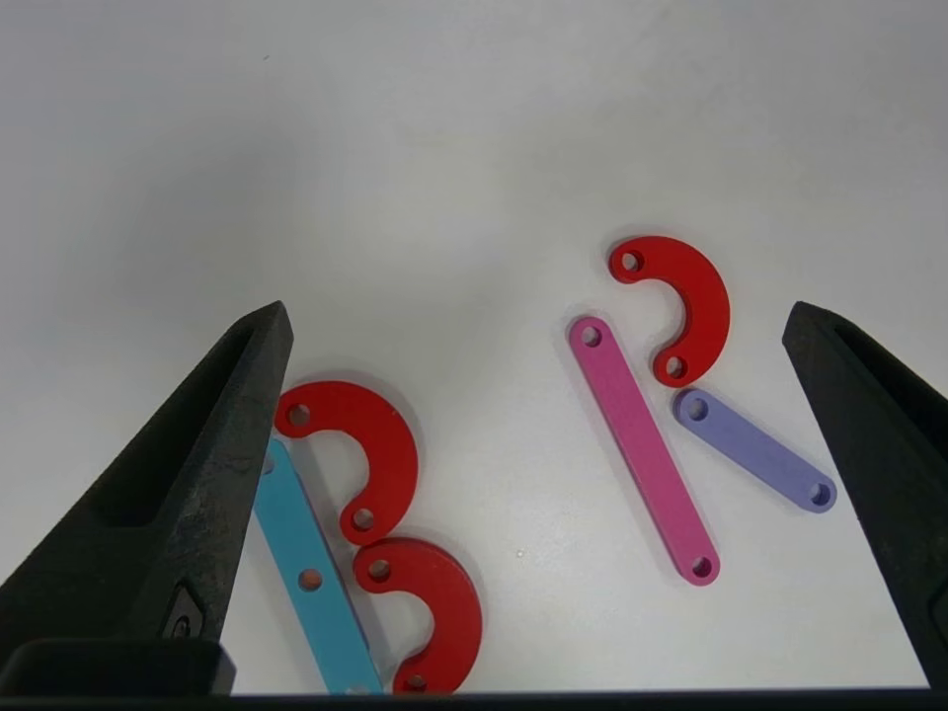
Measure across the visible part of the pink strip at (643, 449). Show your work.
Actual span ≈ 13.2 cm
Endpoints: (580, 317), (708, 584)
Span in the image = sqrt((708 - 580)^2 + (584 - 317)^2) = 296 px
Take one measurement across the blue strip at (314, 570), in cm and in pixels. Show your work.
Actual span ≈ 2.1 cm
Endpoints: (284, 583), (333, 563)
Span in the image = sqrt((333 - 284)^2 + (583 - 563)^2) = 53 px
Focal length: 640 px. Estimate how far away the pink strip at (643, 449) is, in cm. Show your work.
Depth = focal length * actual span / span in the image = 640 * 13.2 / 296 = 28.5 cm
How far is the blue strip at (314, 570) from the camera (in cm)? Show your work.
Depth = focal length * actual span / span in the image = 640 * 2.1 / 53 = 25.4 cm
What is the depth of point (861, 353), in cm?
10.3
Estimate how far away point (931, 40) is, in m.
0.307
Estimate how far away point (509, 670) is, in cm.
27.5
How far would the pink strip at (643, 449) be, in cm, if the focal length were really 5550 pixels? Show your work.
Depth = focal length * actual span / span in the image = 5550 * 13.2 / 296 = 247.5 cm
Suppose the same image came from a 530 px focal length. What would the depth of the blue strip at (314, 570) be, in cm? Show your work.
Depth = focal length * actual span / span in the image = 530 * 2.1 / 53 = 21.0 cm
